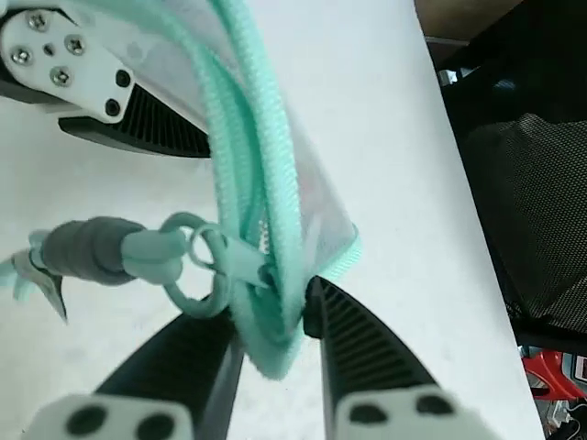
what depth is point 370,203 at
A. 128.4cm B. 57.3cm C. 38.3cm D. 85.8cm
C

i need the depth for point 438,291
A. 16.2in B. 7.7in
A

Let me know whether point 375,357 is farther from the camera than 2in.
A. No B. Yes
B

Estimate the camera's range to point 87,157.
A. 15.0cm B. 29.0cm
B

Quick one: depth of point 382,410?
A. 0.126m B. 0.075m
B

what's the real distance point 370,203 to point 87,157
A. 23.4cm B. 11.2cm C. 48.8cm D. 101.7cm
A

